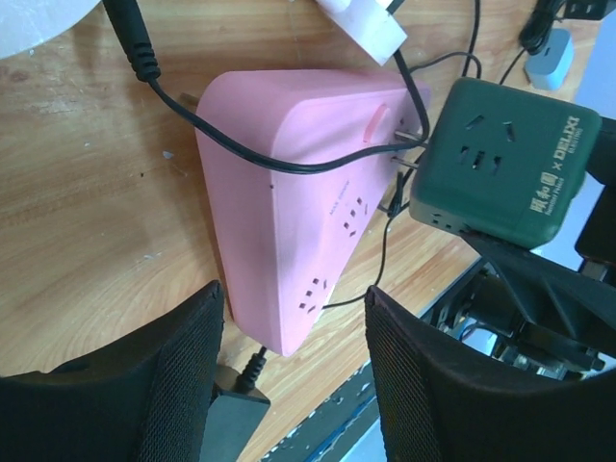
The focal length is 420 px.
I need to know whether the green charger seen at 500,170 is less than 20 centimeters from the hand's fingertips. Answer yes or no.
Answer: yes
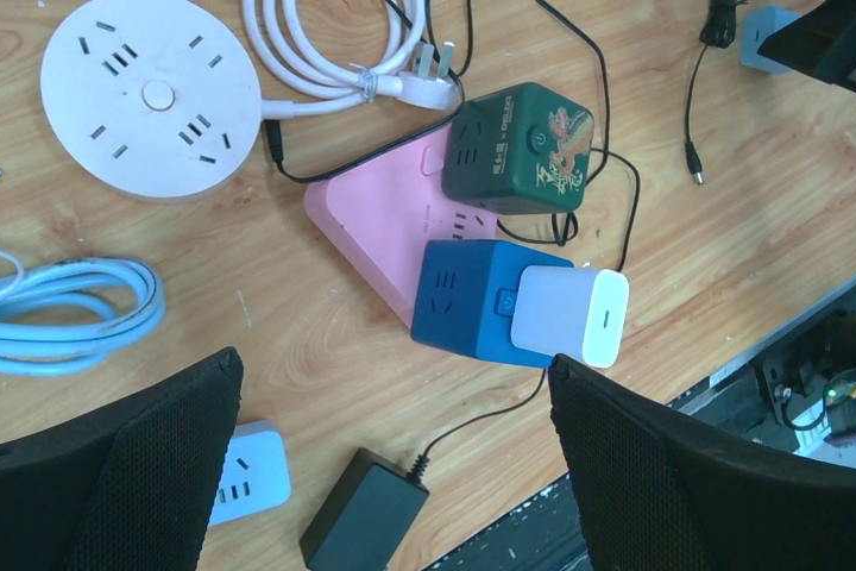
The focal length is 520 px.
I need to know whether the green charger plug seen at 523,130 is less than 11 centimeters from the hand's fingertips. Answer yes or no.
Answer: no
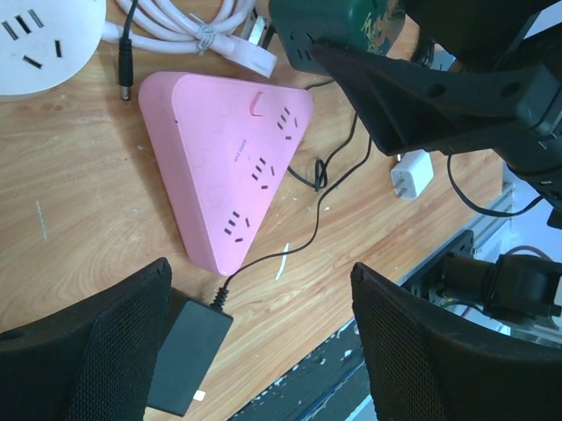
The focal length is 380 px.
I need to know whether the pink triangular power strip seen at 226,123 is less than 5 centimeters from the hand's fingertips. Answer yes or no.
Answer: no
